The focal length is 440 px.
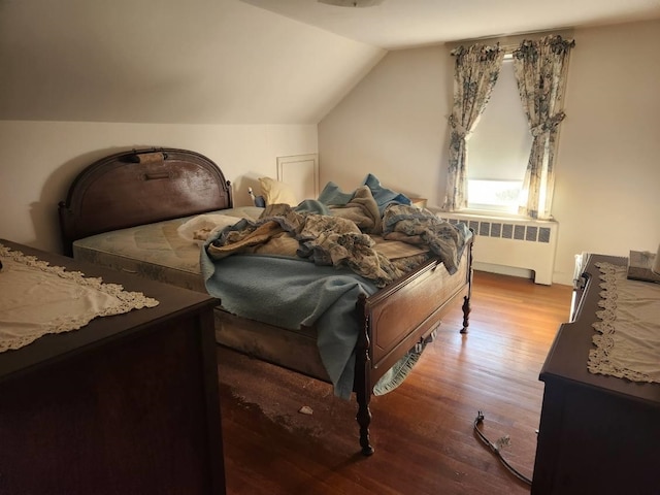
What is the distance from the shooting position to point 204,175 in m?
4.09

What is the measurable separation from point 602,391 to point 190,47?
3201 mm

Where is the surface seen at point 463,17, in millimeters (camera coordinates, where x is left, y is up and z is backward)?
(-1045, 1804, -3428)

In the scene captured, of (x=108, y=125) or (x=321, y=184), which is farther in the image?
(x=321, y=184)

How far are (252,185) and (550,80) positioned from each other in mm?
3036

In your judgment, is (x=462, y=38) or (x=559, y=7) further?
(x=462, y=38)

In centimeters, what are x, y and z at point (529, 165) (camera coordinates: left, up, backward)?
(-190, 78, -418)

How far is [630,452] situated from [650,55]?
12.8 ft

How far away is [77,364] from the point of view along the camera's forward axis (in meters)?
1.03

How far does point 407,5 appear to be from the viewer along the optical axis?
3.09m

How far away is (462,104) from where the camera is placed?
4406mm

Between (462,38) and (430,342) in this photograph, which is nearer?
(430,342)

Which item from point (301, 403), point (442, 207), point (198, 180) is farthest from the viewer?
point (442, 207)

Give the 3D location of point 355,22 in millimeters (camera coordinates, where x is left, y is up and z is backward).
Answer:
(-204, 1817, -3533)

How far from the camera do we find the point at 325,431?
7.09ft

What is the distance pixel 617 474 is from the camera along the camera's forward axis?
3.23 feet

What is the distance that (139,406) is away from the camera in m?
1.18

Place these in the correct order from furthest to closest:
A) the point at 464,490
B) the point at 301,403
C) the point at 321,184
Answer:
the point at 321,184 > the point at 301,403 > the point at 464,490

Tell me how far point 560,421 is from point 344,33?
12.2 feet

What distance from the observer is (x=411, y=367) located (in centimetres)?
274

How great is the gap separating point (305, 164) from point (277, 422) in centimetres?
374

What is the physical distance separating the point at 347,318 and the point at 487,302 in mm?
2373

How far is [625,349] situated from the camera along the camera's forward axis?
1.14m
